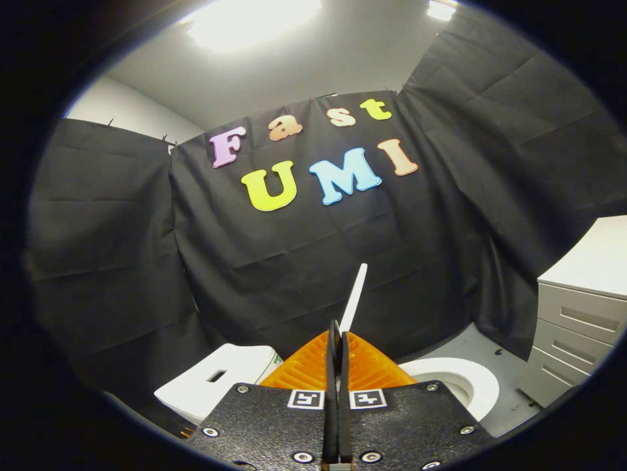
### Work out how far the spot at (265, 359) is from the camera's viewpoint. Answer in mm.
379 mm

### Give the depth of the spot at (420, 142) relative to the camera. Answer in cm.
101.6 cm

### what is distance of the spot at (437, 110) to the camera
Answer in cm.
87.3 cm

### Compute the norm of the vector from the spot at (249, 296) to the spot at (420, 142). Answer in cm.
132.2 cm

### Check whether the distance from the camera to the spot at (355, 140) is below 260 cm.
yes

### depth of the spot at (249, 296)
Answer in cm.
94.8 cm

